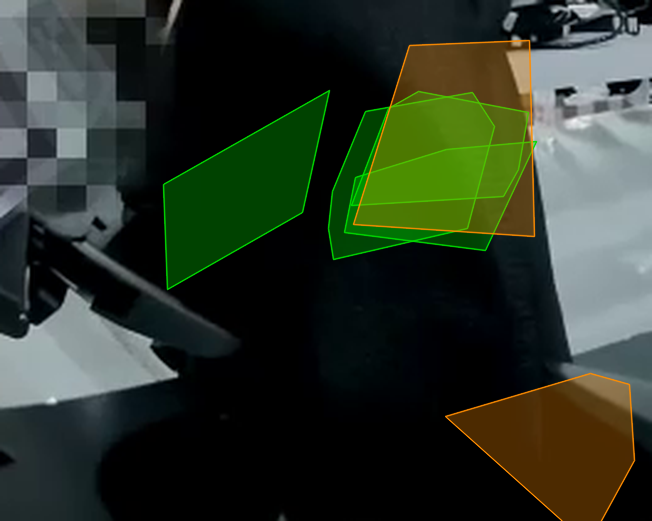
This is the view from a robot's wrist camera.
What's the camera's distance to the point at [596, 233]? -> 0.656 m.
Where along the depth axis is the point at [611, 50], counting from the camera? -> 0.388 m.
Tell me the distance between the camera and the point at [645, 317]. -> 0.760 m.
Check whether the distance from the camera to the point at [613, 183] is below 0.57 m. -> No.
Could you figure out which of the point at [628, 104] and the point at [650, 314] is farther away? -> The point at [628, 104].
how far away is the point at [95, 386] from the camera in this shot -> 0.797 m.
